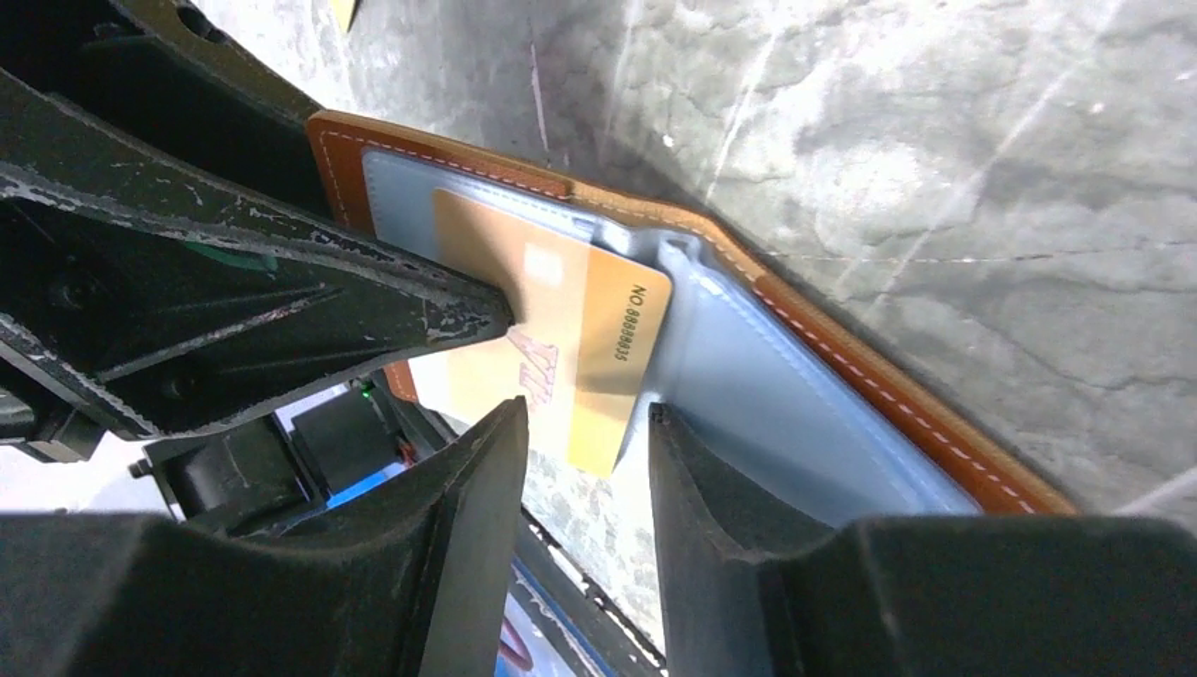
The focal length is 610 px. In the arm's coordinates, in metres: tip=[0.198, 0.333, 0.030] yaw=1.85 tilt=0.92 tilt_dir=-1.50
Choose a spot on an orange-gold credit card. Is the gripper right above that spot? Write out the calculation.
Orange-gold credit card: at (565, 318)
Going straight down, the gripper lands at: (592, 408)
Error right in the image ≈ -0.005 m
Error up in the image ≈ 0.027 m
Image right, in the arm's axes = (cos(yaw), sin(yaw)) = (cos(1.85), sin(1.85)) = (-0.276, 0.961)
Image up, in the arm's axes = (-sin(yaw), cos(yaw)) = (-0.961, -0.276)
Move = error right × image right + error up × image up = -0.005 × (-0.276, 0.961) + 0.027 × (-0.961, -0.276) = (-0.025, -0.012) m
Goal = tip + move = (0.198, 0.333) + (-0.025, -0.012) = (0.173, 0.321) m
Distance to move = √((-0.025)² + (-0.012)²) = 0.028 m
Lined up (within 0.02 m)? 0.028 ≥ 0.02, so no
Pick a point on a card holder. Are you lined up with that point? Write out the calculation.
Card holder: at (874, 409)
Going straight down, the gripper lands at: (592, 408)
Error right in the image ≈ 0.057 m
Error up in the image ≈ 0.040 m
Image right, in the arm's axes = (cos(yaw), sin(yaw)) = (cos(1.85), sin(1.85)) = (-0.276, 0.961)
Image up, in the arm's axes = (-sin(yaw), cos(yaw)) = (-0.961, -0.276)
Move = error right × image right + error up × image up = 0.057 × (-0.276, 0.961) + 0.040 × (-0.961, -0.276) = (-0.054, 0.044) m
Goal = tip + move = (0.198, 0.333) + (-0.054, 0.044) = (0.144, 0.377) m
Distance to move = √((-0.054)² + 0.044²) = 0.070 m
Lined up (within 0.02 m)? 0.070 ≥ 0.02, so no
